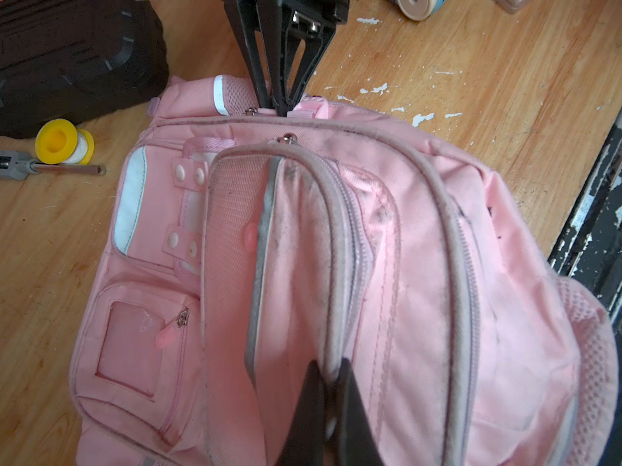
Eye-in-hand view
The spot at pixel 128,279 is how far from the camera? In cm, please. around 28.6cm
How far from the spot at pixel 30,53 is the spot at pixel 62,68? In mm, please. around 51mm
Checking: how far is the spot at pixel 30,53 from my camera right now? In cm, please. around 32.5cm
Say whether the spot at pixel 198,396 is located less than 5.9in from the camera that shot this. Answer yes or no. no
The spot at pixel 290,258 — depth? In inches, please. around 4.4in
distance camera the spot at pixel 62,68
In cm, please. around 31.4cm
